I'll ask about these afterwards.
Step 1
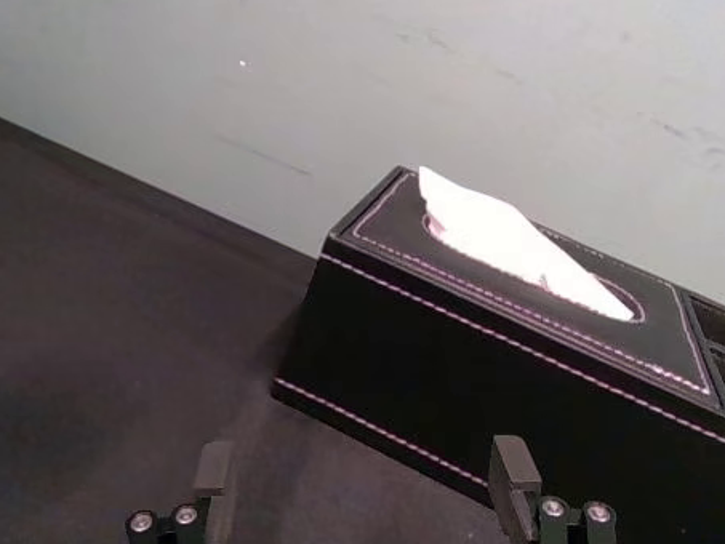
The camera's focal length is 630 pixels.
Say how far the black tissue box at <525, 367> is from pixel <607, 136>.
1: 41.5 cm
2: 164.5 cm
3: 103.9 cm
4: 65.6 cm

1

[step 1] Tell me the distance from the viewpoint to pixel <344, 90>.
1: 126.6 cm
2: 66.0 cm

2

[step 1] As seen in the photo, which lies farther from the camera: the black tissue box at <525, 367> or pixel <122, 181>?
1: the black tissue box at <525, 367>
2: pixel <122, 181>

2

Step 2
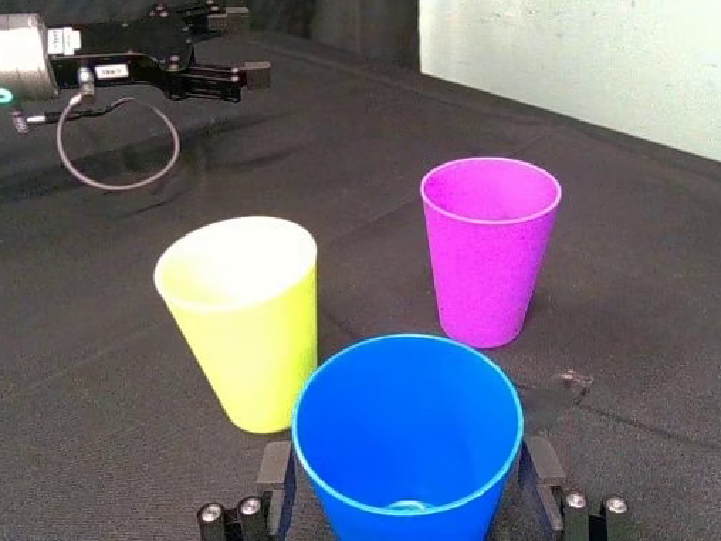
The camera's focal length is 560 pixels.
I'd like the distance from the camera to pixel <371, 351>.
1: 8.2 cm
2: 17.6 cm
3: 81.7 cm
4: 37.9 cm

2

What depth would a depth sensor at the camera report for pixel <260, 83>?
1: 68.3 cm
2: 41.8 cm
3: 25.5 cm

2

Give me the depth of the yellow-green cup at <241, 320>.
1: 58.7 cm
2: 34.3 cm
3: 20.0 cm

3

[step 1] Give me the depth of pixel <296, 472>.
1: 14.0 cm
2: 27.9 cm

2

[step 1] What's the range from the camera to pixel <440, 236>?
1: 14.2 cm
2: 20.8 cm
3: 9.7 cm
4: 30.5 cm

4

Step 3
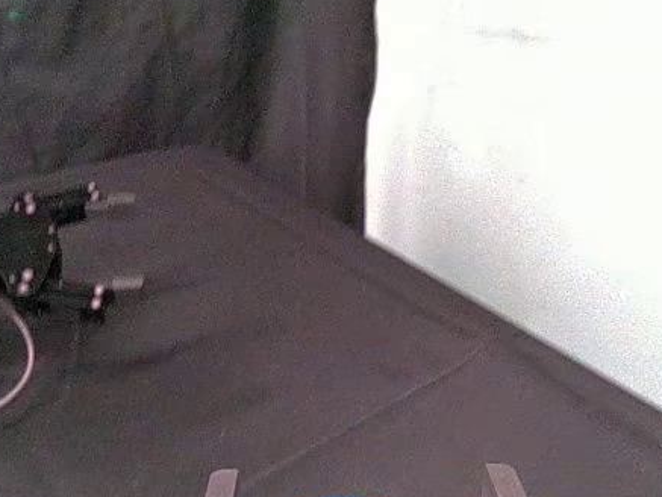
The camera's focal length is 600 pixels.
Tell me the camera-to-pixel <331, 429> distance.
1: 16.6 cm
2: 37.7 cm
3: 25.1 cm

2

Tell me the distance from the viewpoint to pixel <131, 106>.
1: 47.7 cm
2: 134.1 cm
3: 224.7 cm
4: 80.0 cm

4

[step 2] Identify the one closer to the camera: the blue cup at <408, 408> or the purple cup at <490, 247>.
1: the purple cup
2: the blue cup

2

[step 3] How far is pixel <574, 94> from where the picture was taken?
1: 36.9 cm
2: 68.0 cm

2

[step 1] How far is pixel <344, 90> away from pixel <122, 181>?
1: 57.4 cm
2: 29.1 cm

2

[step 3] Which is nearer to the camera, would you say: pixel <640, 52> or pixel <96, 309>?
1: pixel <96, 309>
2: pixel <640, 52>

1

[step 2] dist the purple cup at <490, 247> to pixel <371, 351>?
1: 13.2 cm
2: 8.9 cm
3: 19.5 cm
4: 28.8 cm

2

